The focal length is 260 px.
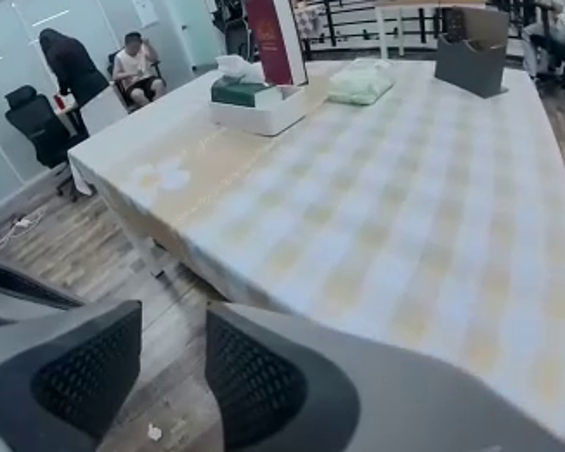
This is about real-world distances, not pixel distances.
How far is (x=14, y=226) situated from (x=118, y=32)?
10.079 ft

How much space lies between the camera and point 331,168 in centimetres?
42.0

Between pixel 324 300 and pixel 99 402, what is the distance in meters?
0.225

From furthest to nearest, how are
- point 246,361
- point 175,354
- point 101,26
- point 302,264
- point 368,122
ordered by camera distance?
point 101,26 → point 175,354 → point 368,122 → point 302,264 → point 246,361

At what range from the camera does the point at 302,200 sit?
380 millimetres

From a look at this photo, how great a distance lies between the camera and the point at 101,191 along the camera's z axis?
0.615 meters

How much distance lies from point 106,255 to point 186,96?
3.720 feet

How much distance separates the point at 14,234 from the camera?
1623 mm

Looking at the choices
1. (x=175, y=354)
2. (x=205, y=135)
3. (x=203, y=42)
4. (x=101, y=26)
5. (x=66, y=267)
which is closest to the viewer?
(x=205, y=135)

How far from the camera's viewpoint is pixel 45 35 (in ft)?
4.015

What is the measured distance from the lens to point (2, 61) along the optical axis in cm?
149.1

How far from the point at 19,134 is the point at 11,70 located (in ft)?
2.833

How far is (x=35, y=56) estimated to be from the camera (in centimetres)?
180.4

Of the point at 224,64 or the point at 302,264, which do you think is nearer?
the point at 302,264

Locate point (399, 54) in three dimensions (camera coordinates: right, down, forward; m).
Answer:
(1.596, -1.978, 2.976)

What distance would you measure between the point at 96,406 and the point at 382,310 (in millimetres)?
243

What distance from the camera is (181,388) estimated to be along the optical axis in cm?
87.7

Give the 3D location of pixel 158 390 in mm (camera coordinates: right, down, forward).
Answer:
(-406, 644, 864)

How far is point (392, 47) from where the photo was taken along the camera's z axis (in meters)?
3.135

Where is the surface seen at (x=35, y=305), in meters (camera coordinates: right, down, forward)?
(-0.107, 0.044, 0.085)

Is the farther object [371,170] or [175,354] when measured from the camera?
[175,354]

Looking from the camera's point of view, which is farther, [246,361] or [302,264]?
[302,264]

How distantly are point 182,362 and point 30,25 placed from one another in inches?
156.22
